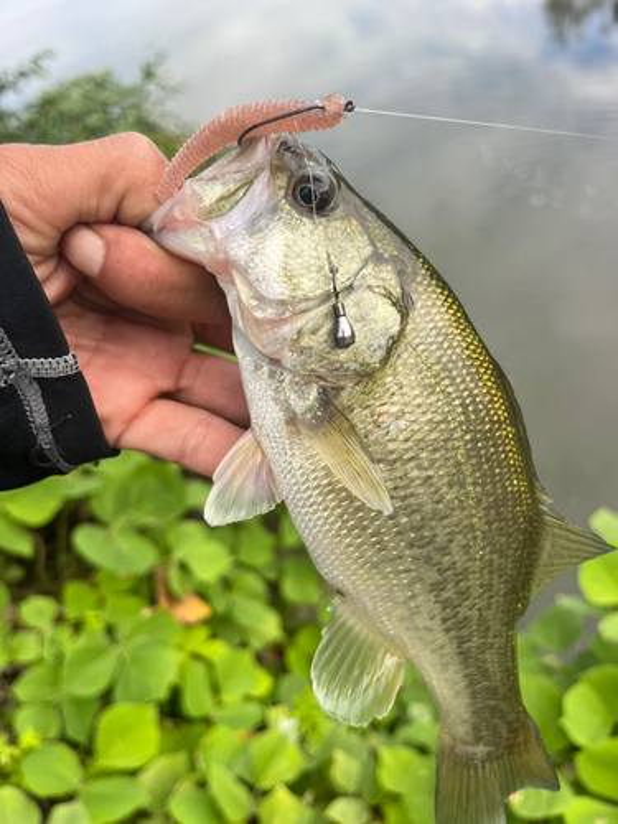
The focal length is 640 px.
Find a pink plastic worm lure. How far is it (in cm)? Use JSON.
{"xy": [246, 127], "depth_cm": 23.1}
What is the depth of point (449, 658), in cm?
27.1
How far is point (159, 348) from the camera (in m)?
0.327
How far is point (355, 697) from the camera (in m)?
0.276
